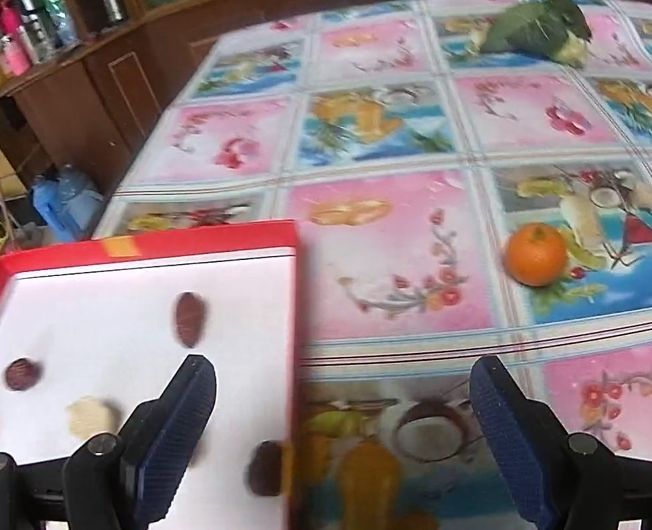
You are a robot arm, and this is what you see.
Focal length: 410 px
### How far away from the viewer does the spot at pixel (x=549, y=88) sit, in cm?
Depth: 33cm.

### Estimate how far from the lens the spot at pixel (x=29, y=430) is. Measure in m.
The spot at pixel (x=29, y=430) sits about 0.19m away.

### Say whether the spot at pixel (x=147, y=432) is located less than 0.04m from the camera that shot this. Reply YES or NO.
NO

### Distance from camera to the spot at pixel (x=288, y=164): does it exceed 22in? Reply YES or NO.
NO

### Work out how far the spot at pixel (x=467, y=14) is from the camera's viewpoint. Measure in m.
Roughly 0.43m.

